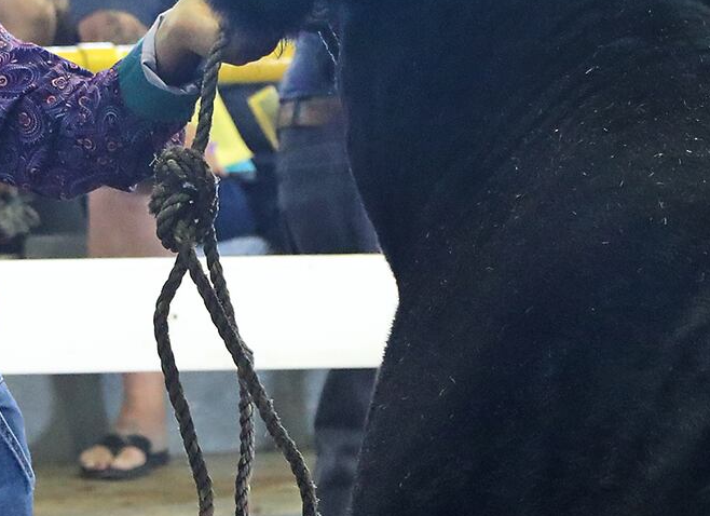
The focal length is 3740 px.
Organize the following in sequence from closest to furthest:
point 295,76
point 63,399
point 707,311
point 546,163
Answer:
point 707,311 < point 546,163 < point 295,76 < point 63,399

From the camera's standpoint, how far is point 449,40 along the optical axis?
369 cm

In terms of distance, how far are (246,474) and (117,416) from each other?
5.69 metres

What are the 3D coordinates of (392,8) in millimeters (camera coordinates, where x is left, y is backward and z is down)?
(-37, -3776, -252)

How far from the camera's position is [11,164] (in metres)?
3.87

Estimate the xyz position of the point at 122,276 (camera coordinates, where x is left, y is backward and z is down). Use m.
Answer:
(0.41, -6.60, 0.03)

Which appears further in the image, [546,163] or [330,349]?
[330,349]

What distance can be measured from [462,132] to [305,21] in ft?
1.02

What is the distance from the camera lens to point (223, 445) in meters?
10.4

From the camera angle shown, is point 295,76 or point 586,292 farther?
point 295,76

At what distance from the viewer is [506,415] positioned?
9.45 ft

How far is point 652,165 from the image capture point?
3.00 metres

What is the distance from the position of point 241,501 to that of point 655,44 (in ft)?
3.28

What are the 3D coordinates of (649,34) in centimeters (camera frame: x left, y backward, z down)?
(-27, -342, -20)

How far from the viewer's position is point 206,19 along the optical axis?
3750mm

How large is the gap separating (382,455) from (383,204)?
26.4 inches

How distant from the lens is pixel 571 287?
9.47 feet

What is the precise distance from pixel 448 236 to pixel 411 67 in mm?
249

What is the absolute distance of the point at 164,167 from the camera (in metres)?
3.74

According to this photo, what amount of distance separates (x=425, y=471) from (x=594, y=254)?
265mm

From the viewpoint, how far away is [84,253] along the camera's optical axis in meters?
9.54

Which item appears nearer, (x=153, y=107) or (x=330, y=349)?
(x=153, y=107)

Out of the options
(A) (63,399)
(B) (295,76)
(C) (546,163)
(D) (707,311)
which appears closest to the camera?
(D) (707,311)
